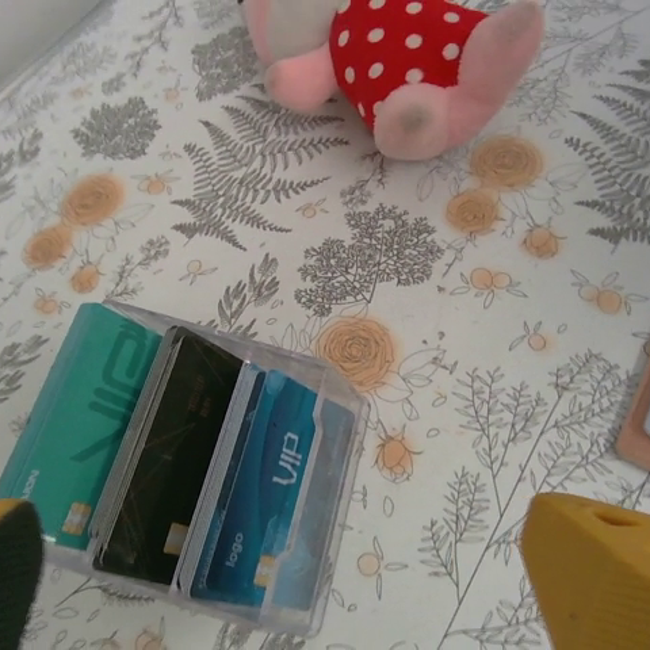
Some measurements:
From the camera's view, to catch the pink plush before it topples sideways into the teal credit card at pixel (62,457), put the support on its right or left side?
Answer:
left
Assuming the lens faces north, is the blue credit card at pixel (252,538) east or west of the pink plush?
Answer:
west
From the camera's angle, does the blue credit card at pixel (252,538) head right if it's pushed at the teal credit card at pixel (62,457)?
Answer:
no
